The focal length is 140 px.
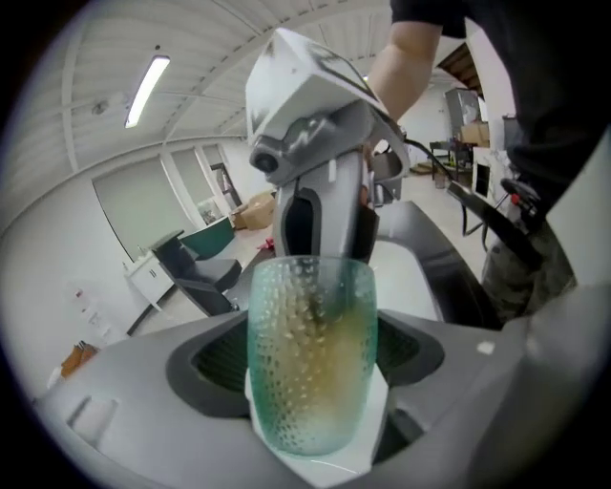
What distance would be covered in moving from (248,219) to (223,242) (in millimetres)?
770

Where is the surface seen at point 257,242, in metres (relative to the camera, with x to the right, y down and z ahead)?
(-0.978, -0.001, 2.656)

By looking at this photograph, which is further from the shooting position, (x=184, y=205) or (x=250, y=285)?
(x=184, y=205)

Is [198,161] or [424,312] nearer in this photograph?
[424,312]

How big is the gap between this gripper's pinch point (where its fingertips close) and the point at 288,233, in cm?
6.9

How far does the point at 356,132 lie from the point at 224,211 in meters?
4.429

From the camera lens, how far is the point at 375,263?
260mm

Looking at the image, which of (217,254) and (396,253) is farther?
(217,254)

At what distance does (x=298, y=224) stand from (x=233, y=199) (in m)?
5.062

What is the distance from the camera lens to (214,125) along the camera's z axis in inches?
109.62

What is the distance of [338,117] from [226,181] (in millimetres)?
5097

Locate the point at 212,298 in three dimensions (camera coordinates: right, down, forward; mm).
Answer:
(-160, 94, 204)

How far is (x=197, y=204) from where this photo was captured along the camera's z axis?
2.980 meters

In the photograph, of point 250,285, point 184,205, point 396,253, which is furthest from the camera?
point 184,205

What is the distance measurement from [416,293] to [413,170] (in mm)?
4665

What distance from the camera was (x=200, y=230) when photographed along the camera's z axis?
241.5 centimetres

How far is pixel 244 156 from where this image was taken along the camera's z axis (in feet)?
14.318

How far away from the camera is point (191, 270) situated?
0.175 m

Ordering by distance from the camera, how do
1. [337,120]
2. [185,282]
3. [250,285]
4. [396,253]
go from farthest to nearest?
[250,285] > [396,253] > [185,282] > [337,120]

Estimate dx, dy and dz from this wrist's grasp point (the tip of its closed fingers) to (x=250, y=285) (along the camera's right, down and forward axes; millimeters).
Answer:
(-140, 45, 198)

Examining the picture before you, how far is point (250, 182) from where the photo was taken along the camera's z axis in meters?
4.632

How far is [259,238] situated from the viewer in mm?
2768

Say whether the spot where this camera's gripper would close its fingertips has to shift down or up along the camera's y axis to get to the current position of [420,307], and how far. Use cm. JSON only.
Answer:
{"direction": "down", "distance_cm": 3.6}

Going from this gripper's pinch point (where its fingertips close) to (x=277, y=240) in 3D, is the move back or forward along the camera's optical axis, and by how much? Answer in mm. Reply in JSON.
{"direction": "forward", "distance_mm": 26}

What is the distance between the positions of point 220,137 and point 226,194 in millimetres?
1830

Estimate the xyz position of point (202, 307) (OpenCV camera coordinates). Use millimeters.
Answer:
(-175, 108, 195)

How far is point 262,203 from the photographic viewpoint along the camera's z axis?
9.979ft
